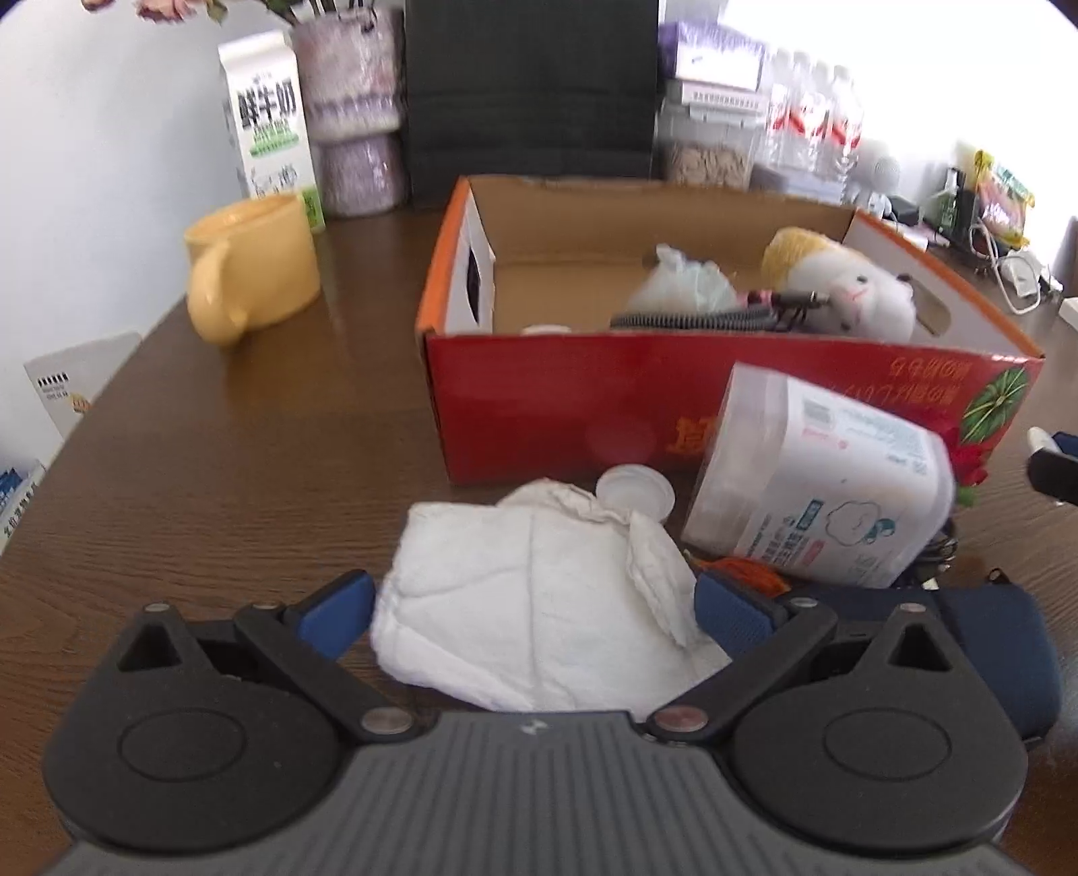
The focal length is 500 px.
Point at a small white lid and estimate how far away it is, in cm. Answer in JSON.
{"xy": [637, 492], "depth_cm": 18.5}
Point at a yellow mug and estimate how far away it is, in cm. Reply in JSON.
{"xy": [250, 270], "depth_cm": 27.8}
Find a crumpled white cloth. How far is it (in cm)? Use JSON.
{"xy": [513, 573], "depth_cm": 14.3}
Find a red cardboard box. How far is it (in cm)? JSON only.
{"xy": [573, 405], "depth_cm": 17.1}
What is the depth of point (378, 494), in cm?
20.0
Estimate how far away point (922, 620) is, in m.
0.072
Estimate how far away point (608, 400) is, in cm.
17.0
